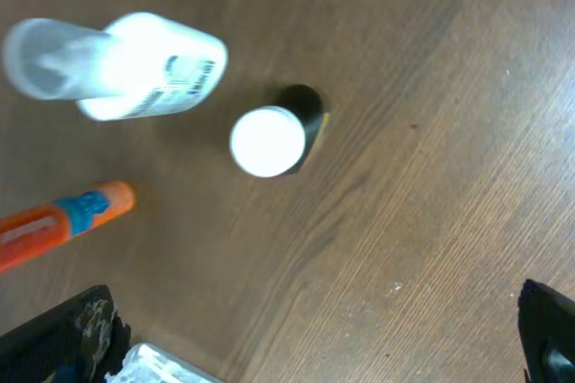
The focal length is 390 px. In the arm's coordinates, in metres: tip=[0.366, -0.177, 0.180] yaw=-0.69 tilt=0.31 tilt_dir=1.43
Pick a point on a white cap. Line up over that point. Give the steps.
White cap: pixel (270, 131)
Spot straight below the gripper: (347, 171)
Gap right in the picture ≈ -0.026 m
Gap up in the picture ≈ 0.037 m
Picture right, in the arm's axes = (cos(yaw), sin(yaw)) = (cos(-0.69), sin(-0.69)) = (0.771, -0.637)
Picture up, in the arm's axes = (-sin(yaw), cos(yaw)) = (0.637, 0.771)
Move = gap right * picture right + gap up * picture up = -0.026 * (0.771, -0.637) + 0.037 * (0.637, 0.771) = (0.004, 0.045) m
Target = tip + move = (0.366, -0.177) + (0.004, 0.045) = (0.370, -0.132) m
Length of the move = sqrt(0.004^2 + 0.045^2) = 0.045 m
Lined up to begin with (within 0.02 m)? 0.045 >= 0.02, so no
